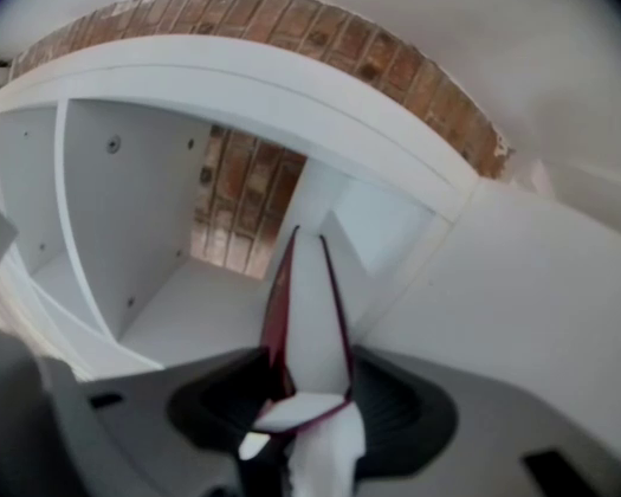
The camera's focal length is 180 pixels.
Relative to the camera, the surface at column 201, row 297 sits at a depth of 246 millimetres.
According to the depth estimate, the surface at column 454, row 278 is 69 millimetres from the camera.
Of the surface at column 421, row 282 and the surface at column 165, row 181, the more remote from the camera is the surface at column 165, row 181.
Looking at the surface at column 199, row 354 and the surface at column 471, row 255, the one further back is the surface at column 199, row 354.
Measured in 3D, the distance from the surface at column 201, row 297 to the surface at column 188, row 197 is 157 millimetres.
